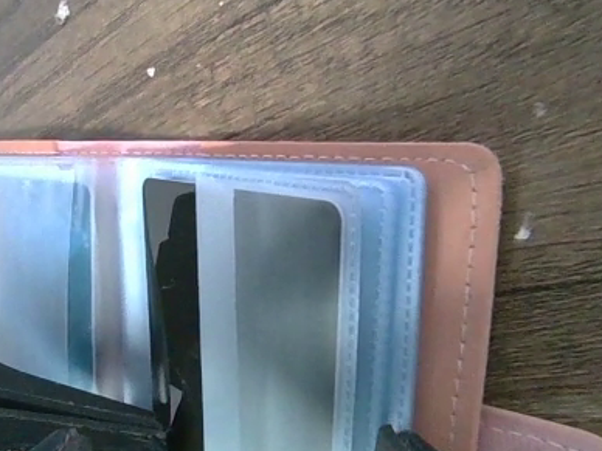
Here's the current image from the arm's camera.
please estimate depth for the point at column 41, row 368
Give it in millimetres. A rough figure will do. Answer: About 143mm.
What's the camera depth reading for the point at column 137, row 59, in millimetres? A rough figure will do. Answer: I'd say 134mm.
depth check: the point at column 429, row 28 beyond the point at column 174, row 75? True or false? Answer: false
